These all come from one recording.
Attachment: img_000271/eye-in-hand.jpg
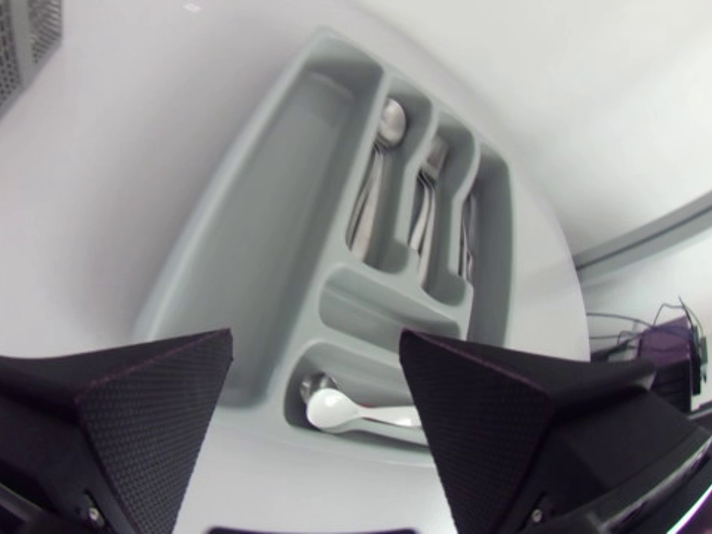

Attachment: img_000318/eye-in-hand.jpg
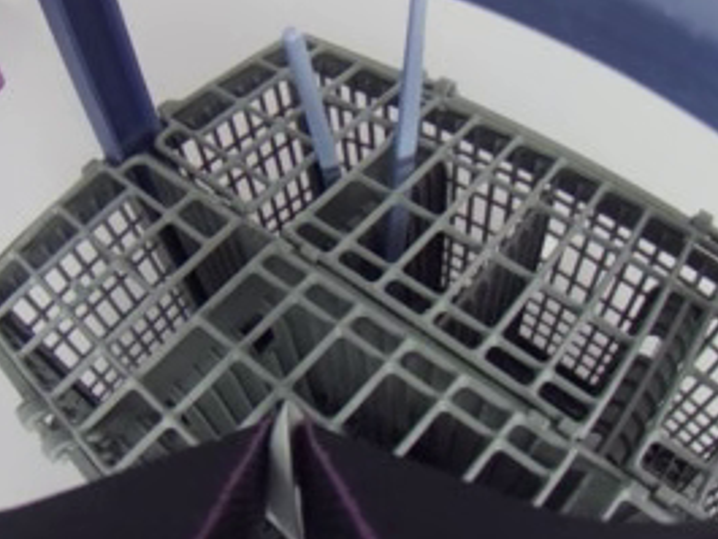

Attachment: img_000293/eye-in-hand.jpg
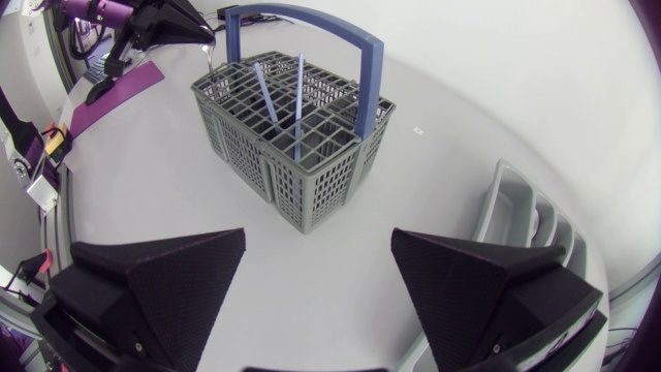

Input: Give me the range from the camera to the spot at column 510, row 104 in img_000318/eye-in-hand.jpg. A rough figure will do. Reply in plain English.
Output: Estimated at 36 centimetres.
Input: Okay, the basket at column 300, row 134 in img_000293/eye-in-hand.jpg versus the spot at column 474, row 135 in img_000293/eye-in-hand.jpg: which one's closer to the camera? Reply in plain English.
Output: The basket at column 300, row 134 in img_000293/eye-in-hand.jpg, it seems.
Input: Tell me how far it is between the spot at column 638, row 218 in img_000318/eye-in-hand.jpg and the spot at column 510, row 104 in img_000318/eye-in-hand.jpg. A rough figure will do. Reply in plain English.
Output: I get 22 centimetres.
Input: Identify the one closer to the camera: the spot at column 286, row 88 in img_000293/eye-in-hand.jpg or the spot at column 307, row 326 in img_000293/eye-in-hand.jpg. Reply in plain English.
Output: Should be the spot at column 307, row 326 in img_000293/eye-in-hand.jpg.
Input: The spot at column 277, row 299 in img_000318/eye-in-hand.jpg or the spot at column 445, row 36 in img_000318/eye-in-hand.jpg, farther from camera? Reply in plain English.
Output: The spot at column 445, row 36 in img_000318/eye-in-hand.jpg is more distant.
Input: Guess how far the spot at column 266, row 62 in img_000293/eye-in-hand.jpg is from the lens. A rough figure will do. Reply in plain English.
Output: I'd say 30 centimetres.
